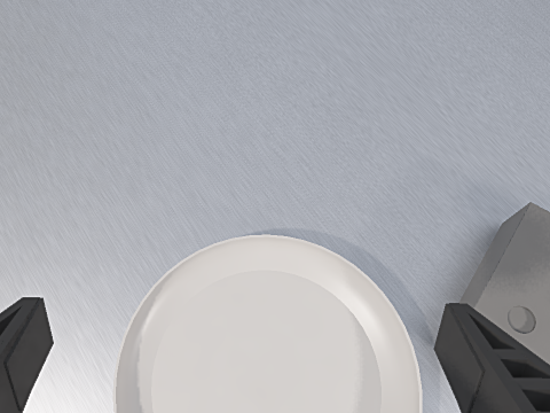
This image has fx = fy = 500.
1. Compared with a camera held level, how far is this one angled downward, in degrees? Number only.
69
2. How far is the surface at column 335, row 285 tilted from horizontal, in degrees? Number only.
27
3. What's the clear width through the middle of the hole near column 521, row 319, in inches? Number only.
0.7
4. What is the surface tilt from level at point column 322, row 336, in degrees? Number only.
0
